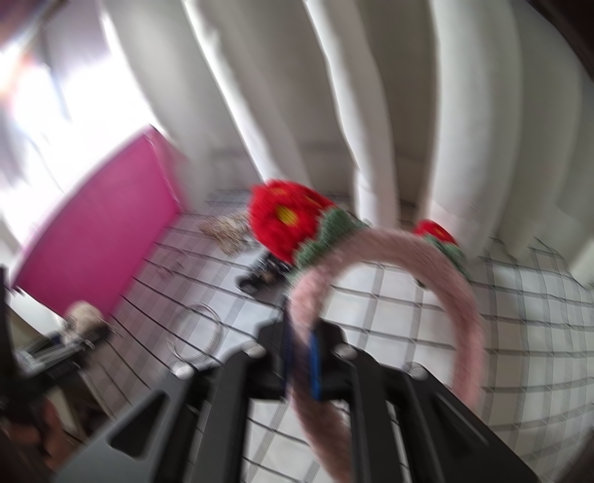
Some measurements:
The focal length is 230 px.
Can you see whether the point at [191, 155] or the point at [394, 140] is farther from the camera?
the point at [191, 155]
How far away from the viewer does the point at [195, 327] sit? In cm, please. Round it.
22 centimetres
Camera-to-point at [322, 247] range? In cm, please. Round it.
10 centimetres
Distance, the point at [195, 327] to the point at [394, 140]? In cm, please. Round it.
31 centimetres
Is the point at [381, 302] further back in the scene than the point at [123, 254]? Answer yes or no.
no
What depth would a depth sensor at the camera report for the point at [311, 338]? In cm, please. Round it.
9 centimetres
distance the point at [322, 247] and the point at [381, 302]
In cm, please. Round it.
13 centimetres
